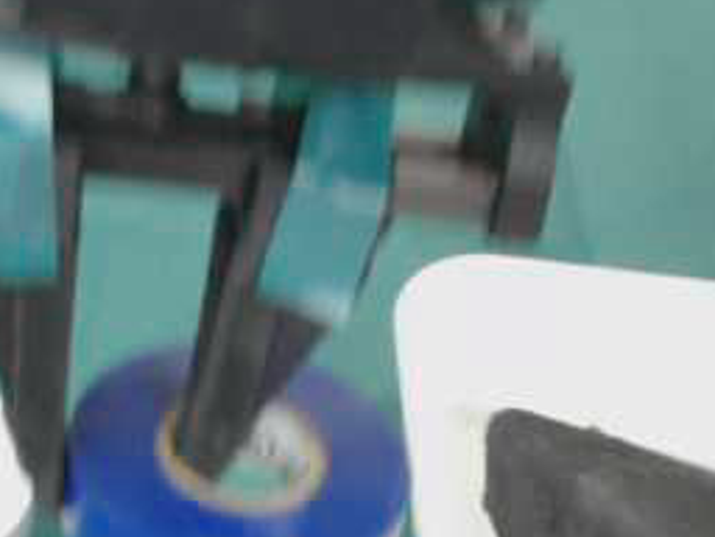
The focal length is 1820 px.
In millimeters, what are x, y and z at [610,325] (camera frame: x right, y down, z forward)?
(73, 17, 533)

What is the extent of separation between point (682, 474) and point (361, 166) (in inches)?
7.10

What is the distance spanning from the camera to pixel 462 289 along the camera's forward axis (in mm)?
510

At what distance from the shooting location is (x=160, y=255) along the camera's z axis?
552mm

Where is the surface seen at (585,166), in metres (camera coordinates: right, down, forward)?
(0.078, -0.035, 0.634)

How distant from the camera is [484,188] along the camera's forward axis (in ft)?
1.06

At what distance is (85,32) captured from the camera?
10.84 inches

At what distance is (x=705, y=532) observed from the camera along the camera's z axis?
0.11 m

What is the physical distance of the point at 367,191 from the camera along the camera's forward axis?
0.31 meters

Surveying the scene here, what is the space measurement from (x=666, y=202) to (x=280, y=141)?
33.0 cm

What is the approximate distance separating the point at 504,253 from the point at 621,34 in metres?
0.15

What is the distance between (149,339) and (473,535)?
0.11 m

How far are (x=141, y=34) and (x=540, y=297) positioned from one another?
270 millimetres

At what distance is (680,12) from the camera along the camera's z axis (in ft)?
2.38

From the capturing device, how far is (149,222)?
0.56 meters

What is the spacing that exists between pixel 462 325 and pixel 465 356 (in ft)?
0.03

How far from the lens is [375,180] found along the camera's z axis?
1.005ft

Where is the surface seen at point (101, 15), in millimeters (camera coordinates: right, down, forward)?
(-38, -38, 272)
